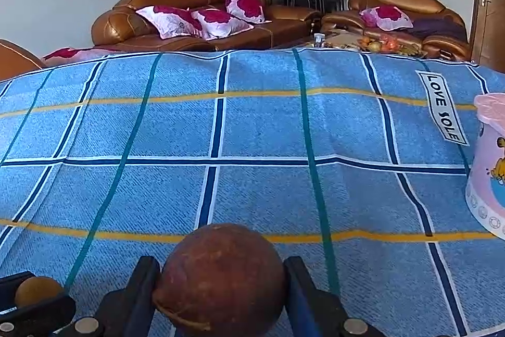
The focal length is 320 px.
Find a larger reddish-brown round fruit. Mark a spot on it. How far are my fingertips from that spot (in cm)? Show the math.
Where the fingertips would meet: at (221, 269), depth ≈ 12.9 cm
Larger reddish-brown round fruit: at (221, 287), depth ≈ 9.4 cm
Ahead = object depth − fingertip depth = 9.4 − 12.9 = -3.5 cm
Right of the fingertips ≈ 0.0 cm
Down from the fingertips ≈ -0.4 cm
Straight-line distance = √(ahead² + right² + down²) = √((-3.5)² + 0.0² + (-0.4)²) = 3.5 cm
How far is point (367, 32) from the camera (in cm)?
245.6
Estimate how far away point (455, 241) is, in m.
0.173
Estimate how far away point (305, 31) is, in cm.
280.6
